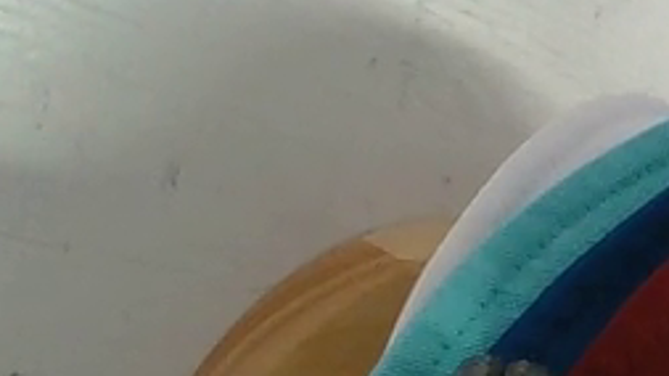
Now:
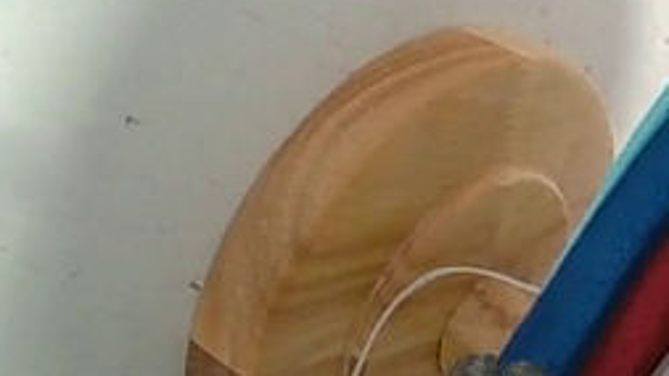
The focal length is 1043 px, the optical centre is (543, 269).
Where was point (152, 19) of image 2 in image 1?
[18, 285]
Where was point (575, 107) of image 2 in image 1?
hidden
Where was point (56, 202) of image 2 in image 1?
out of view
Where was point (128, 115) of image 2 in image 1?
[11, 372]
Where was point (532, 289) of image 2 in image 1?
out of view
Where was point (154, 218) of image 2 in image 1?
out of view
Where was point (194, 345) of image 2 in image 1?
out of view
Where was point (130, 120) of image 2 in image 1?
out of view
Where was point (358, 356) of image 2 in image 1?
out of view
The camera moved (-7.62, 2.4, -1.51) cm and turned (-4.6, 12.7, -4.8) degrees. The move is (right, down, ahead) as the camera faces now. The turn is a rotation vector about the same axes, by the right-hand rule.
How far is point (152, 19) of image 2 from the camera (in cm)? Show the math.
In image 1: (18, 285)
Lens distortion: small
Corrected for the turn = (18, 285) rotated by (4.6, -12.7, 4.8) degrees = (-313, 135)
Shift in x = -313 - 152 = -465 px
Pixels from centre = -313 - 543 = -856 px
Depth = (focal length * move right - pixels from centre * move ahead) / shift = (1043 * (-7.62) - (-856) * (-1.51)) / (-465) = (-7947.66 - 1292.56) / (-465) = -9240.22 / (-465) = 19.9 cm
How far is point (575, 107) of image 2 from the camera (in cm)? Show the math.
In image 1: hidden, so can't triangulate
Depth ~ 29.9 cm
